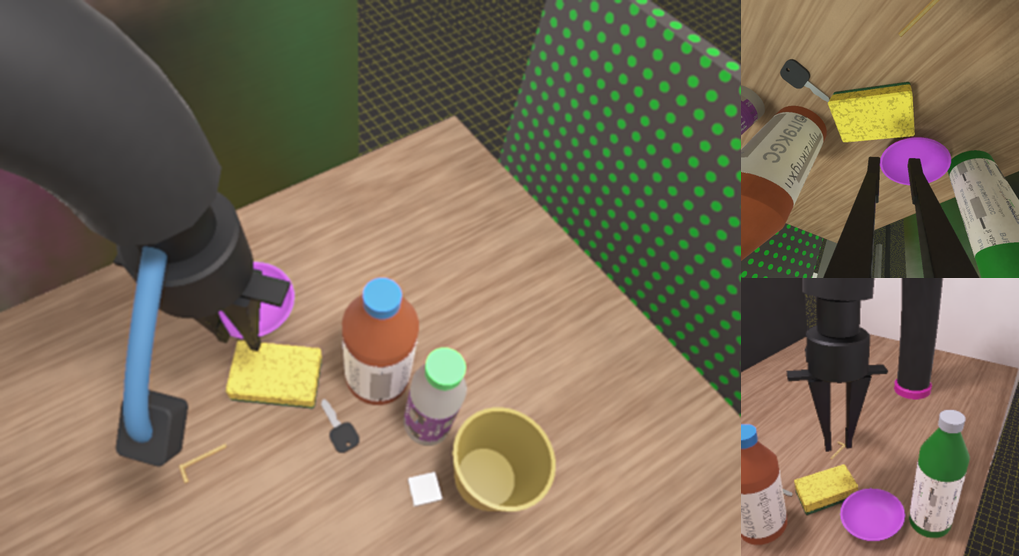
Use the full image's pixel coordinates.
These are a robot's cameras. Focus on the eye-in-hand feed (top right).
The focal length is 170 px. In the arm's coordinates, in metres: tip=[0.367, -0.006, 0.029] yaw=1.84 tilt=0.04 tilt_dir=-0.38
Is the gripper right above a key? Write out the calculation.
Key: at (800, 78)
Going straight down, the gripper lands at: (893, 118)
Offset right in the picture ≈ -0.101 m
Offset up in the picture ≈ 0.030 m
Picture right, in the arm's axes = (cos(yaw), sin(yaw)) = (cos(1.84), sin(1.84)) = (-0.266, 0.964)
Picture up, in the arm's axes = (-sin(yaw), cos(yaw)) = (-0.964, -0.266)
Move = offset right × picture right + offset up × picture up = -0.101 × (-0.266, 0.964) + 0.030 × (-0.964, -0.266) = (-0.002, -0.105) m
New position = tip + move = (0.367, -0.006) + (-0.002, -0.105) = (0.365, -0.111) m
Length of the move = √((-0.002)² + (-0.105)²) = 0.105 m
Lined up (within 0.02 m)? 0.105 ≥ 0.02, so no
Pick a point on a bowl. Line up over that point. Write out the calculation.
Bowl: at (915, 148)
Going straight down, the gripper lands at: (893, 118)
Offset right in the picture ≈ 0.034 m
Offset up in the picture ≈ -0.062 m
Picture right, in the arm's axes = (cos(yaw), sin(yaw)) = (cos(1.84), sin(1.84)) = (-0.266, 0.964)
Picture up, in the arm's axes = (-sin(yaw), cos(yaw)) = (-0.964, -0.266)
Move = offset right × picture right + offset up × picture up = 0.034 × (-0.266, 0.964) + (-0.062) × (-0.964, -0.266) = (0.051, 0.049) m
New position = tip + move = (0.367, -0.006) + (0.051, 0.049) = (0.418, 0.043) m
Length of the move = √(0.051² + 0.049²) = 0.071 m
Already lined up (within 0.02 m)? 0.071 ≥ 0.02, so no
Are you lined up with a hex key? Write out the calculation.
Hex key: at (924, 11)
Going straight down, the gripper lands at: (893, 118)
Offset right in the picture ≈ 0.019 m
Offset up in the picture ≈ 0.091 m
Picture right, in the arm's axes = (cos(yaw), sin(yaw)) = (cos(1.84), sin(1.84)) = (-0.266, 0.964)
Picture up, in the arm's axes = (-sin(yaw), cos(yaw)) = (-0.964, -0.266)
Move = offset right × picture right + offset up × picture up = 0.019 × (-0.266, 0.964) + 0.091 × (-0.964, -0.266) = (-0.093, -0.006) m
New position = tip + move = (0.367, -0.006) + (-0.093, -0.006) = (0.274, -0.012) m
Length of the move = √((-0.093)² + (-0.006)²) = 0.093 m
Lined up (within 0.02 m)? 0.093 ≥ 0.02, so no
